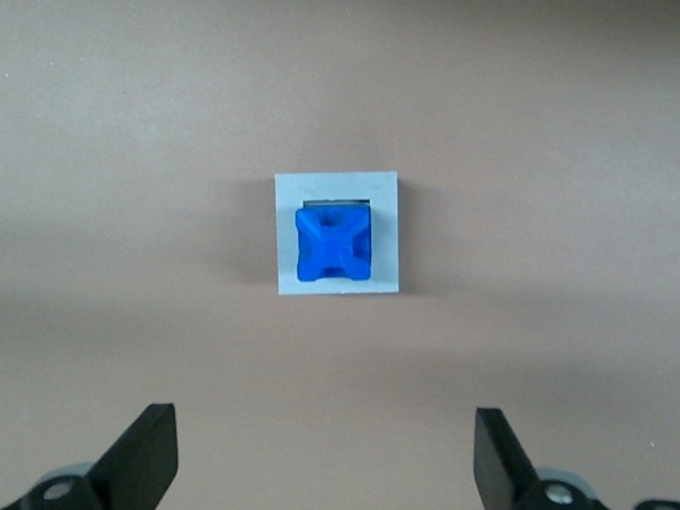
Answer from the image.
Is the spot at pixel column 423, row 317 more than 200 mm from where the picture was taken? Yes
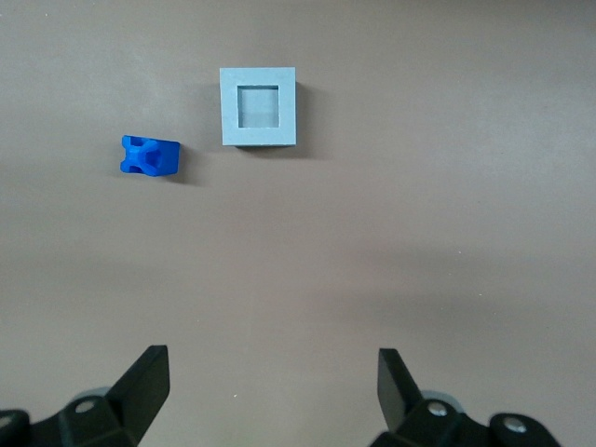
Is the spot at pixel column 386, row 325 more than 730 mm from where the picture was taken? No
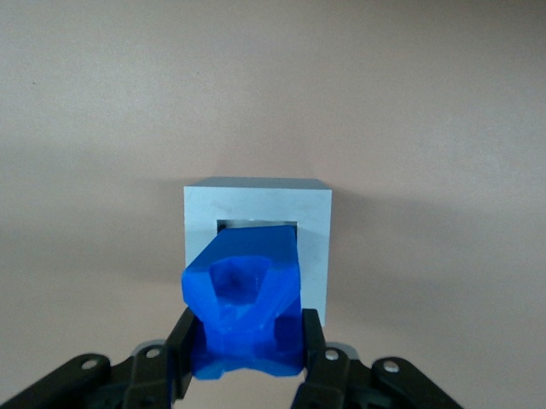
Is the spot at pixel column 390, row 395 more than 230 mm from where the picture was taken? No
